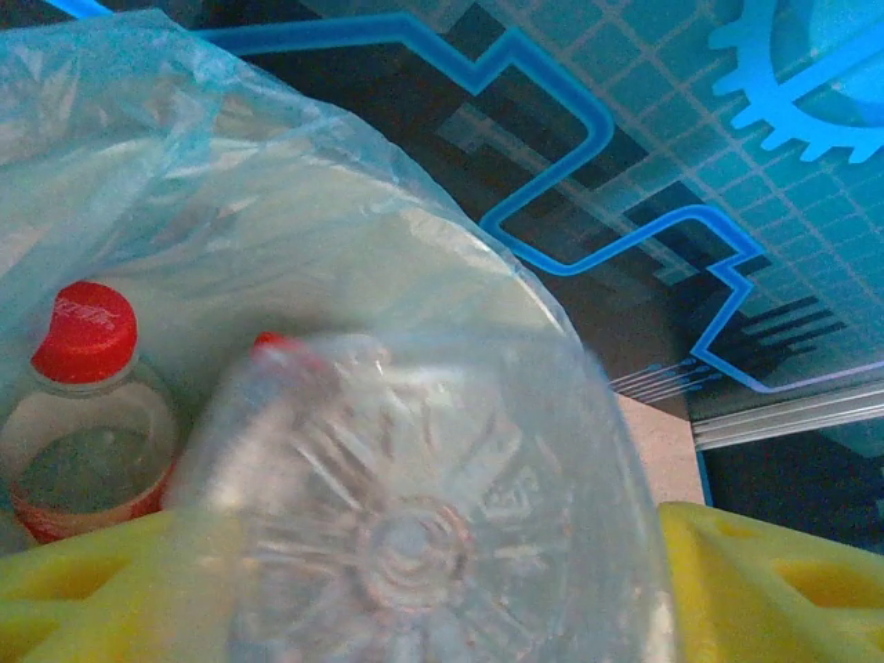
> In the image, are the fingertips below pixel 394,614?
No.
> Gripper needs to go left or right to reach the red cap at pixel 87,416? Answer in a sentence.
To reach the red cap at pixel 87,416, the hand has to go left.
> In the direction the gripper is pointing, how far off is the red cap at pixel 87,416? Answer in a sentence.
Looking down the gripper's axis, the fingertips are behind the red cap at pixel 87,416 by 10.3 cm.
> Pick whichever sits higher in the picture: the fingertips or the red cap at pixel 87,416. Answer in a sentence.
In the picture, the red cap at pixel 87,416 appears higher than the fingertips.
